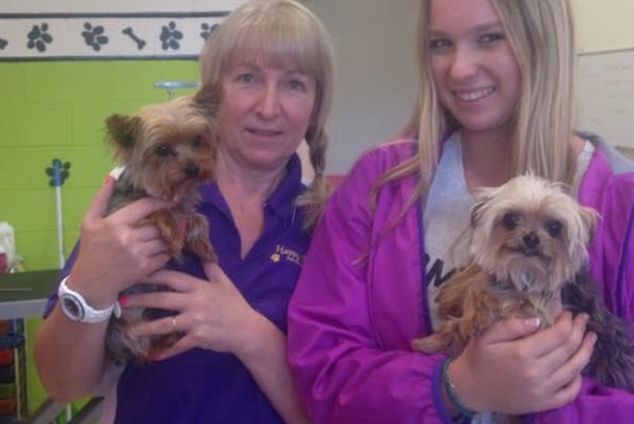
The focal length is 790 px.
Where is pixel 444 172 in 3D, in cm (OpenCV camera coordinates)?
(22, -7, 140)

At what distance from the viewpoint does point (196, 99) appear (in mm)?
1624

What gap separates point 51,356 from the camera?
1.47 m

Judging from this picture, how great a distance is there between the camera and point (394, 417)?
3.85 ft

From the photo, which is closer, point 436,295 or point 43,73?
point 436,295

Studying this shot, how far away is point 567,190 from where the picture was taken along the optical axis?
51.7 inches

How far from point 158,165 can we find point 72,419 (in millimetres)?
1820

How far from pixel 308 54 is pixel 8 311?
1778 mm

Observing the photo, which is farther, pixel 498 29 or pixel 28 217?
pixel 28 217

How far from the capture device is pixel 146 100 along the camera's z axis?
4048 millimetres

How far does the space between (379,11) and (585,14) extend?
261cm

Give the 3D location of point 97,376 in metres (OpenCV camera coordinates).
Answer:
(-0.43, 0.32, 1.51)

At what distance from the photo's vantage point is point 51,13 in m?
3.90

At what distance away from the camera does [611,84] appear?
183 inches

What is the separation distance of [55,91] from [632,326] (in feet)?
11.1

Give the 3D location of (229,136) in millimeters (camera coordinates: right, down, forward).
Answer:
(-178, -153, 1607)

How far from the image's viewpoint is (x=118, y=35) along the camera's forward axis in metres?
3.97

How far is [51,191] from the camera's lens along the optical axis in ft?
13.1

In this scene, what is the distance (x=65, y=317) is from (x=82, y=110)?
9.10 ft

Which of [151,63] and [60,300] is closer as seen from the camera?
[60,300]

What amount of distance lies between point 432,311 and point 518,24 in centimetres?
48
